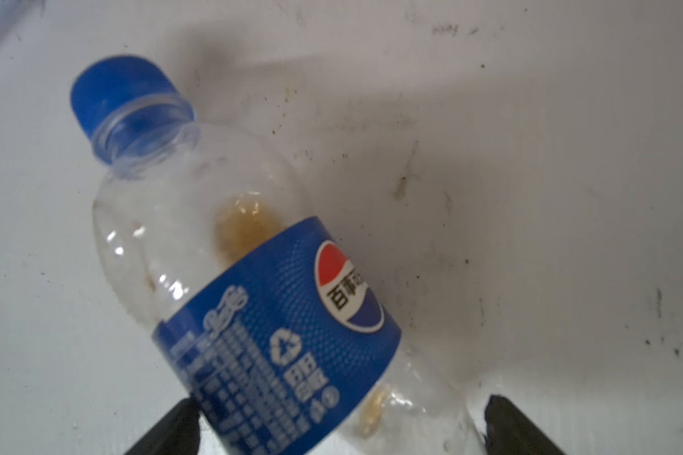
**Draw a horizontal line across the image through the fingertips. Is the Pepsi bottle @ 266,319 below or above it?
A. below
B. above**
B

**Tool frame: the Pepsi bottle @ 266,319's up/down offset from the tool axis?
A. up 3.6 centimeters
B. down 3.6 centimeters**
A

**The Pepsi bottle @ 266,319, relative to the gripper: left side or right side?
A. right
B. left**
B

